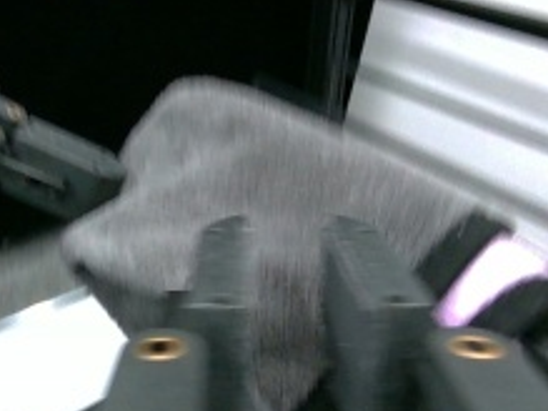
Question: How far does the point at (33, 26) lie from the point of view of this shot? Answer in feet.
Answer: Close to 3.7 ft.

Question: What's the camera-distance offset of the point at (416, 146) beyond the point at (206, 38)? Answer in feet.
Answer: The point at (416, 146) sits 0.8 ft further back.

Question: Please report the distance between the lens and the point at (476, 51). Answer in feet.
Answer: Close to 4.7 ft.

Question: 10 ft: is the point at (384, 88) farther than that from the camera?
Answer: No

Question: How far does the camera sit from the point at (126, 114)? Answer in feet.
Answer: Maybe 4.5 ft.

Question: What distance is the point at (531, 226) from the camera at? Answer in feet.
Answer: It's 4.7 ft away.

